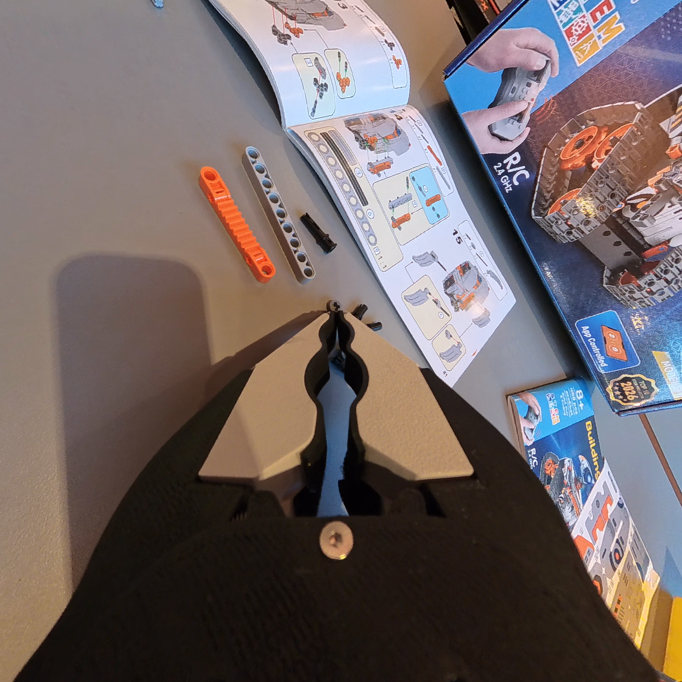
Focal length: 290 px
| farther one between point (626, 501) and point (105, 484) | Point (626, 501). |
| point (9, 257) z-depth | 10 cm. |
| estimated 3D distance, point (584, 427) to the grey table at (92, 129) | 39 cm. |
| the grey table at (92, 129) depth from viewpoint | 12 cm. |
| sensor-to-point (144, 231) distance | 12 cm. |
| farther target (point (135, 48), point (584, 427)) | Point (584, 427). |
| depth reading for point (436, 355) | 19 cm. |
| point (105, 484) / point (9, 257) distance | 8 cm. |
